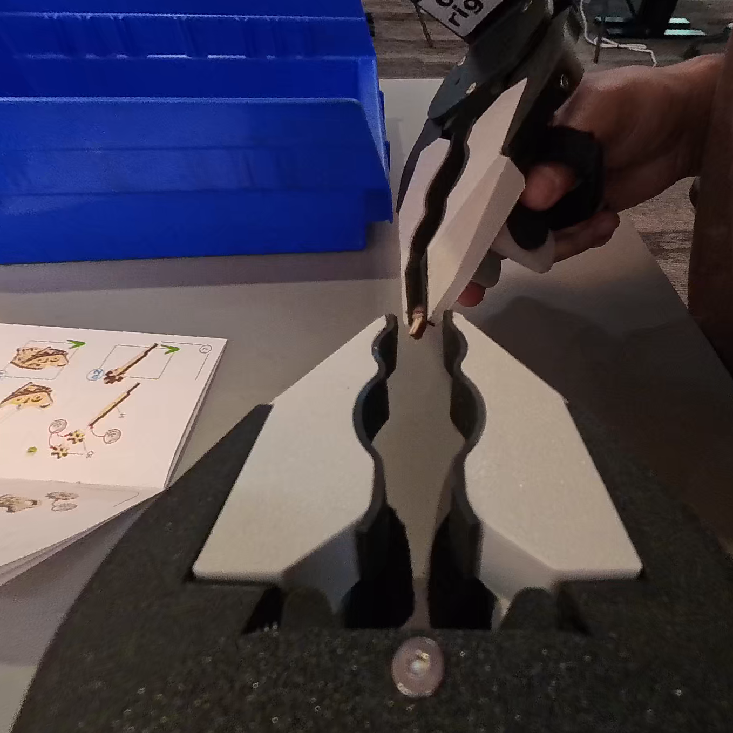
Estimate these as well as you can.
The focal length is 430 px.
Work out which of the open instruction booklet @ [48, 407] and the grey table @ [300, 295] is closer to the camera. The open instruction booklet.
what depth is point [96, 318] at About 28.1 cm.
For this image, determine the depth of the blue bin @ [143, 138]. About 23.3 cm.
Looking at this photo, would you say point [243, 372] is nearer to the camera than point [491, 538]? No.
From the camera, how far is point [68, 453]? About 22.5 cm.
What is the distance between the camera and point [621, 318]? About 25.2 cm.
